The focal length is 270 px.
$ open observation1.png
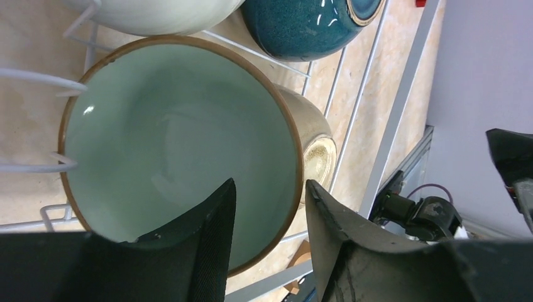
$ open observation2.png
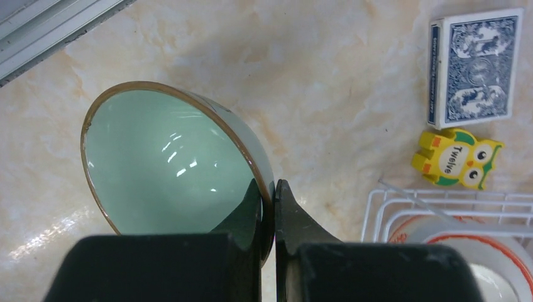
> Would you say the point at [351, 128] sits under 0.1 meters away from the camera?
no
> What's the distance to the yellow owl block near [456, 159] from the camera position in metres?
0.244 meters
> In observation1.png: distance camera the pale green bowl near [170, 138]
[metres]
0.163 meters
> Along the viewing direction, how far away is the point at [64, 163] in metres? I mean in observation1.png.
0.137 meters
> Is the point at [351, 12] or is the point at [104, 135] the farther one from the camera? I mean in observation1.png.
the point at [351, 12]
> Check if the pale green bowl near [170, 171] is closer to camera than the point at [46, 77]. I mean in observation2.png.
yes
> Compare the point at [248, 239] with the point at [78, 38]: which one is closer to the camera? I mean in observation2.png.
the point at [248, 239]
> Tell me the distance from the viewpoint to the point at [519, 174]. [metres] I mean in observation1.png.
0.367 meters
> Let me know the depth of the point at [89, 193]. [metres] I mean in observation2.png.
0.254 meters
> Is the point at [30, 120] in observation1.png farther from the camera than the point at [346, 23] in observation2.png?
no
